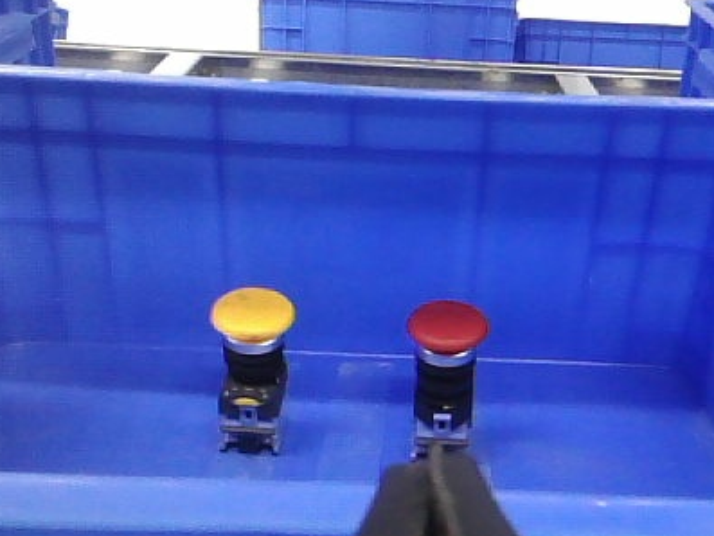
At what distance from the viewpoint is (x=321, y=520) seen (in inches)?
6.88

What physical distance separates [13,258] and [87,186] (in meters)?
0.062

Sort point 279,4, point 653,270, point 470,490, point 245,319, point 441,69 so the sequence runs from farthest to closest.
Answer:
point 279,4 → point 441,69 → point 653,270 → point 245,319 → point 470,490

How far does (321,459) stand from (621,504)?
0.923 ft

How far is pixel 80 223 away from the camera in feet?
1.603

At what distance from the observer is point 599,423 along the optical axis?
18.41 inches

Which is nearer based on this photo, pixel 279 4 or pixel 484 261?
pixel 484 261

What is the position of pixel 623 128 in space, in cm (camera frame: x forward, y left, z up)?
(45.3, -13.8, 7.2)

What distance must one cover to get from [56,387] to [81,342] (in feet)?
0.136

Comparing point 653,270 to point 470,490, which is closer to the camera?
point 470,490

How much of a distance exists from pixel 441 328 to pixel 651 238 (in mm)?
145

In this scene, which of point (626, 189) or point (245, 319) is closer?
point (245, 319)

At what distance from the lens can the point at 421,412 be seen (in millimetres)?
434

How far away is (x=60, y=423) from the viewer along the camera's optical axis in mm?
460

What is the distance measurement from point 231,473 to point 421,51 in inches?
46.22

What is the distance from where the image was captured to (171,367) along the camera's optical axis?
0.505 m

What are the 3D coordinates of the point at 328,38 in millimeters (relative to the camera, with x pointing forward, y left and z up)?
(1492, 47, 382)

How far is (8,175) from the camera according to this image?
0.478 meters

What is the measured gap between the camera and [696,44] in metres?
0.705

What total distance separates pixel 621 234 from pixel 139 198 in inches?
10.26

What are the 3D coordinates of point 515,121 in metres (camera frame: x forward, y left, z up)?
(0.453, -0.081, 0.075)

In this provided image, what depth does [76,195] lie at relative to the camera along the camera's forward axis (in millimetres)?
481

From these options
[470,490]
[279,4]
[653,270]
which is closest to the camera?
[470,490]
